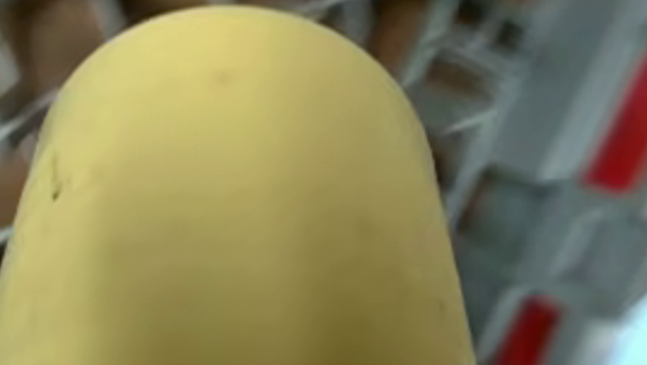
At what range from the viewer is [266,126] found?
0.091 meters

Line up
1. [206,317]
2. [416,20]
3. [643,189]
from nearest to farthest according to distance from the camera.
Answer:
[206,317]
[643,189]
[416,20]

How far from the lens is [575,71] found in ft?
0.853

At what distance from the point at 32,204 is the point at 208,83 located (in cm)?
2.6

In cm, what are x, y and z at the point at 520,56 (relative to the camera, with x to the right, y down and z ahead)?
(6.9, -4.5, 28.9)

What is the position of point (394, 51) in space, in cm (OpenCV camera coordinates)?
(2.5, -4.7, 28.5)

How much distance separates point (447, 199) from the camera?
0.291 m

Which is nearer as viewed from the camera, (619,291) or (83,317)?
(83,317)

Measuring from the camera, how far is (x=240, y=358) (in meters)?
0.072

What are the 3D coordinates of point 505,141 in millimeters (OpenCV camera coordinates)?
(61, -14, 278)

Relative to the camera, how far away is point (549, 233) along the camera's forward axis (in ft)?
0.807

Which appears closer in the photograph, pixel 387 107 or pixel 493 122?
pixel 387 107

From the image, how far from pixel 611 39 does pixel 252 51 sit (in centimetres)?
18.3

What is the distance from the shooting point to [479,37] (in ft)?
0.927

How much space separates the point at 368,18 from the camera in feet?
0.917

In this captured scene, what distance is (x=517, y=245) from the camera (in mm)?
262

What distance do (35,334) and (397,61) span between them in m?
0.224

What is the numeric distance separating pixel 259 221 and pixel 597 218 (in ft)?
0.570

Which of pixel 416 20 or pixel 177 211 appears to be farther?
pixel 416 20

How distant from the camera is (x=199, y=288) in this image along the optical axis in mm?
76

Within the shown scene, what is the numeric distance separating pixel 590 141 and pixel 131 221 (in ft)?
0.643

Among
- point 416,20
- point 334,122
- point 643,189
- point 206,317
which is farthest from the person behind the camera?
point 416,20
